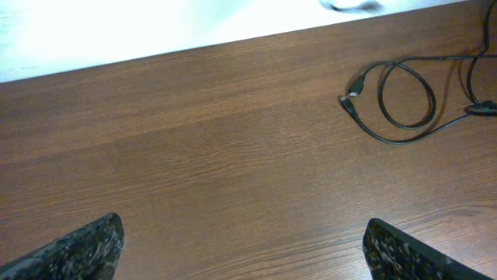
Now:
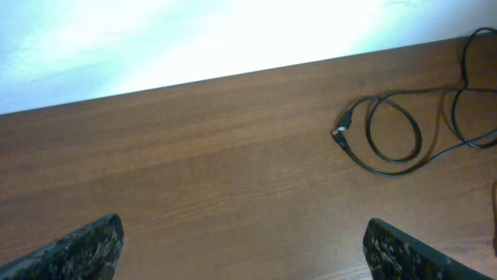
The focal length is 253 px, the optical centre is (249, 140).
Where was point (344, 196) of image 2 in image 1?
[353, 160]
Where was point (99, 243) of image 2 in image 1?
on the gripper
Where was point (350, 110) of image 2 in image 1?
[363, 75]
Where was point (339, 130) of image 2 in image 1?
[351, 95]
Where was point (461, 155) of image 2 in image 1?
[475, 121]
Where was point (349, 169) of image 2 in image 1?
[359, 134]
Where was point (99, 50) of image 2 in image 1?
[108, 9]
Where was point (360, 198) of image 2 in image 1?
[370, 163]
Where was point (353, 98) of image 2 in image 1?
[367, 63]
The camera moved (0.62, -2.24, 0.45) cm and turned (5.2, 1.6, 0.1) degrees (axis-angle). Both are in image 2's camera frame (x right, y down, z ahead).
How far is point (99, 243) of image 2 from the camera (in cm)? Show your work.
In image 1: it moves with the camera, so can't triangulate
Depth ~ 7.9 cm
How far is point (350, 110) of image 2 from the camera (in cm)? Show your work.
In image 1: (363, 75)
Lens distortion: small
With the camera's turn undone = (363, 75) rotated by (-5.2, -1.6, -0.1) degrees = (352, 99)
Parallax in y = 99 - 110 = -11 px
Pixels from centre = 99 - 140 = -41 px
Depth = (focal length * move down - pixels from centre * move ahead) / parallax = (253 * (-2.24) - (-41) * 0.45) / (-11) = (-566.72 - (-18.45)) / (-11) = -548.27 / (-11) = 49.8 cm
